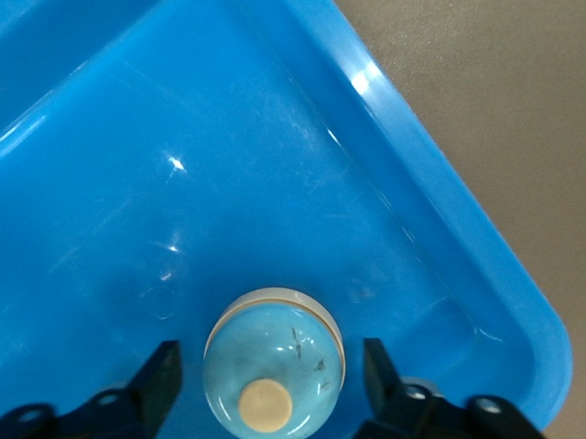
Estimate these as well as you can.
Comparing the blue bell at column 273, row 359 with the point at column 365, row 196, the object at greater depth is the point at column 365, row 196.
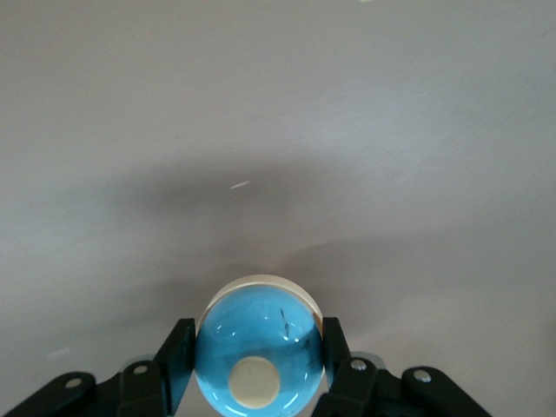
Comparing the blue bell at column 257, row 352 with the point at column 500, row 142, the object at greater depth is the point at column 500, row 142.
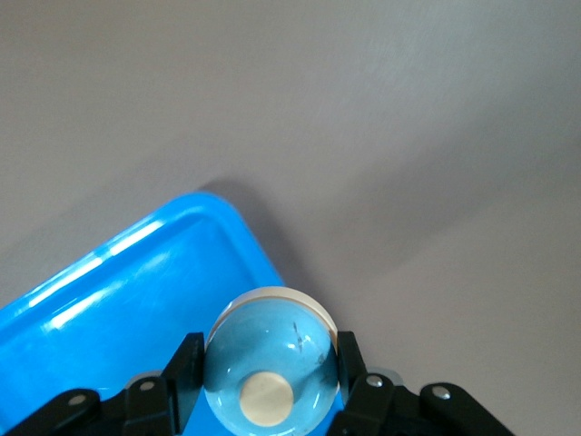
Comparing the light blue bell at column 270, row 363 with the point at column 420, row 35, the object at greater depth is the point at column 420, row 35.
